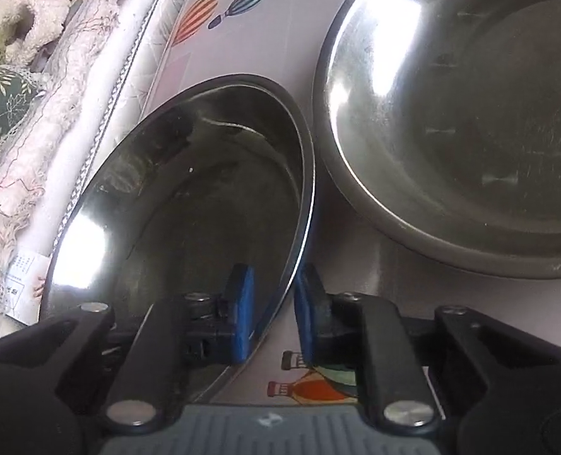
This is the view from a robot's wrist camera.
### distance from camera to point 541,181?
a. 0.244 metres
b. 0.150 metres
b

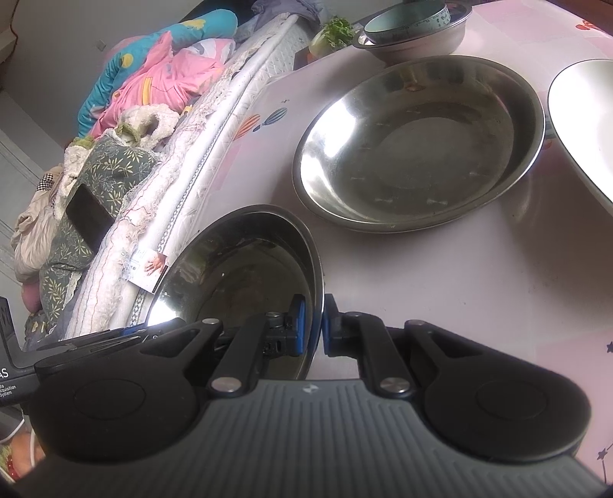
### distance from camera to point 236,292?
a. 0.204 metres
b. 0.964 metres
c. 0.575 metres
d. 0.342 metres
a

